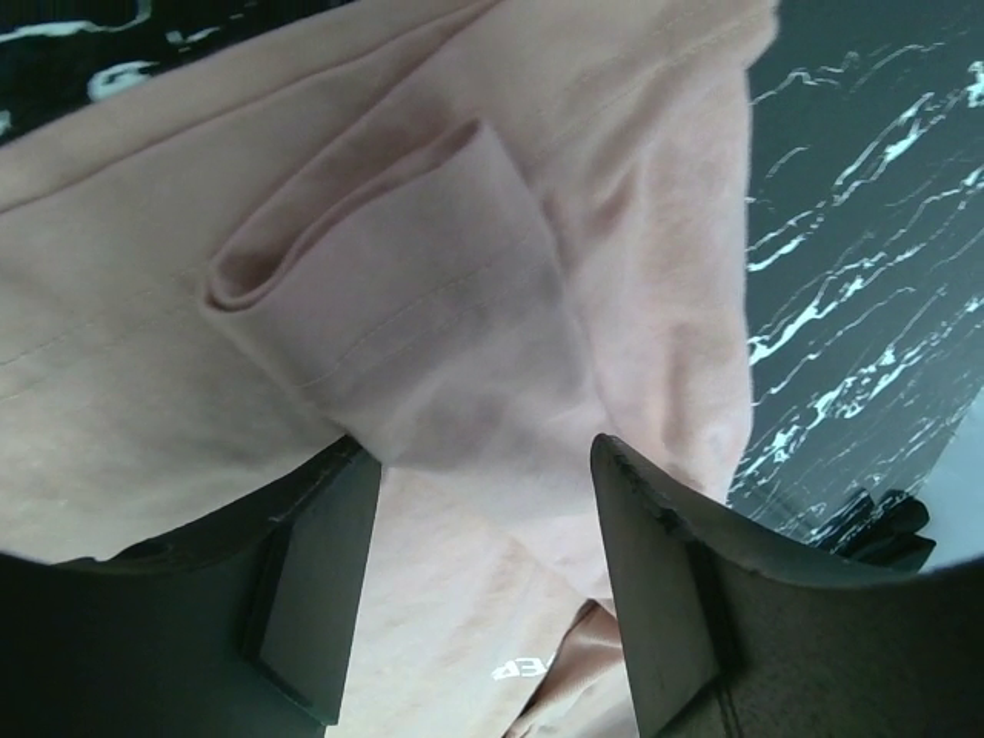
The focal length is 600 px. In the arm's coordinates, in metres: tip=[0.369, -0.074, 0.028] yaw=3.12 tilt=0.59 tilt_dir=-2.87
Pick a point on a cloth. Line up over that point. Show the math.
Cloth: at (432, 229)
Where the gripper would land: (486, 452)
Gap right in the image ≈ -0.010 m
Gap up in the image ≈ 0.063 m
Image right, in the arm's axes = (cos(yaw), sin(yaw)) = (cos(3.12), sin(3.12)) = (-1.000, 0.022)
Image up, in the arm's axes = (-sin(yaw), cos(yaw)) = (-0.022, -1.000)
Move = gap right × image right + gap up × image up = -0.010 × (-1.000, 0.022) + 0.063 × (-0.022, -1.000) = (0.009, -0.063) m
Target = tip + move = (0.369, -0.074) + (0.009, -0.063) = (0.378, -0.137) m
Distance to move = √(0.009² + (-0.063)²) = 0.064 m
Lined up before moving (within 0.02 m)? 0.064 ≥ 0.02, so no
